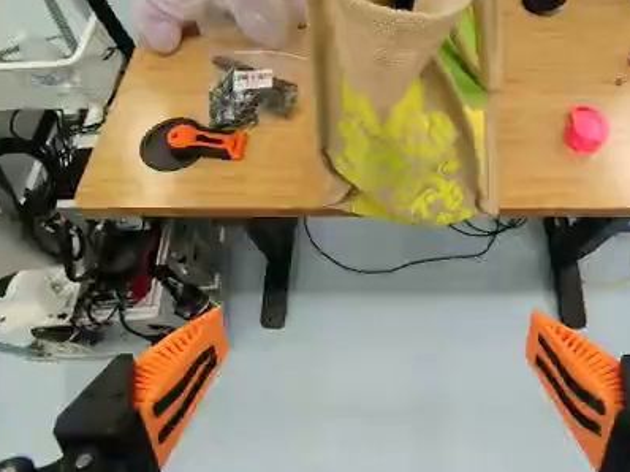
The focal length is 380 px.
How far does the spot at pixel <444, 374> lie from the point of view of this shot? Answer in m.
0.972m.
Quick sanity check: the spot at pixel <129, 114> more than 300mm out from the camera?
yes
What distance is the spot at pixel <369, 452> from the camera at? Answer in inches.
I'd say 36.4in.
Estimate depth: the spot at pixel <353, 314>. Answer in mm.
It's about 1087mm away.
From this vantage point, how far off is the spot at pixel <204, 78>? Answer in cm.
Looks like 61.0cm.
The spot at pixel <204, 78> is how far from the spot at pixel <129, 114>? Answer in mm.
The distance is about 120mm.
